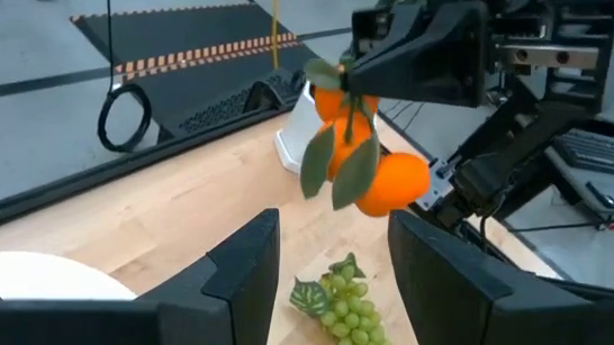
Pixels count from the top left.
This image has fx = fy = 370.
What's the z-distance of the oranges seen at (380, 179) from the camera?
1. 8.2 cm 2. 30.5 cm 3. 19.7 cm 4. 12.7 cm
3. 19.7 cm
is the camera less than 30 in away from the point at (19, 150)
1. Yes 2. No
2. No
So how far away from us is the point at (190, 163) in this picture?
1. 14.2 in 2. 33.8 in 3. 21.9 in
3. 21.9 in
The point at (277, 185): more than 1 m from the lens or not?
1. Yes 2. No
2. No
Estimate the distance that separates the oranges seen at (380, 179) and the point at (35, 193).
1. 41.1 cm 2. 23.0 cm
1. 41.1 cm
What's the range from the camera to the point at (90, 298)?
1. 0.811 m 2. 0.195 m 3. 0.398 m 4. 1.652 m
3. 0.398 m
